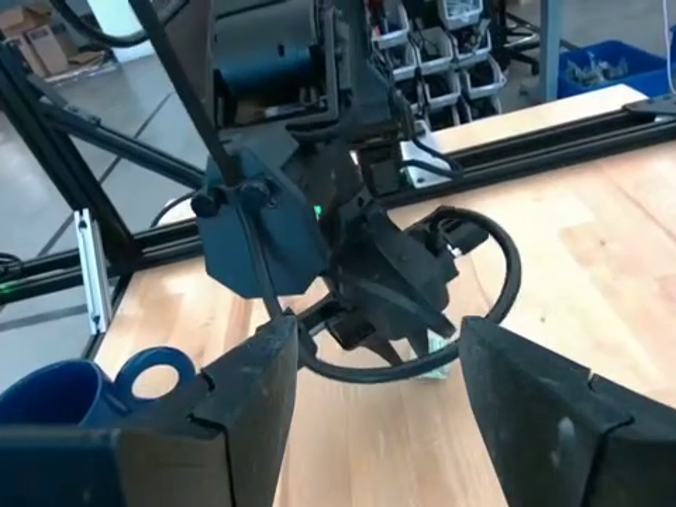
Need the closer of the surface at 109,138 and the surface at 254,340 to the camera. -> The surface at 254,340.
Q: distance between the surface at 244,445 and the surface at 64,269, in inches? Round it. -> 27 inches.
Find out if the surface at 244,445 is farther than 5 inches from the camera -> No.
